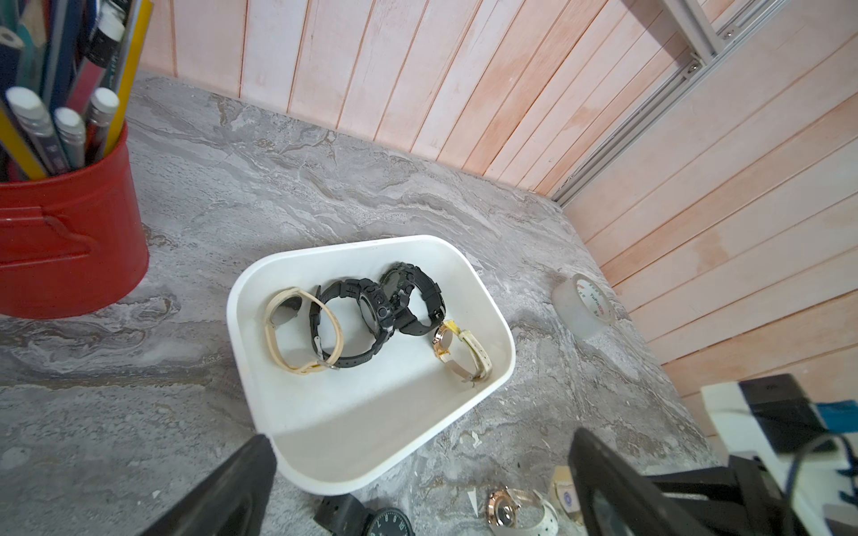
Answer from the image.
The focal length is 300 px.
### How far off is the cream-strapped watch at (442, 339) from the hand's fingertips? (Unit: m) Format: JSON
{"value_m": 0.230}

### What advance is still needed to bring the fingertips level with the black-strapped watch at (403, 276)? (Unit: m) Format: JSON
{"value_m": 0.202}

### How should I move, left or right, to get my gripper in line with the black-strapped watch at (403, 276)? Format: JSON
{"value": "left"}

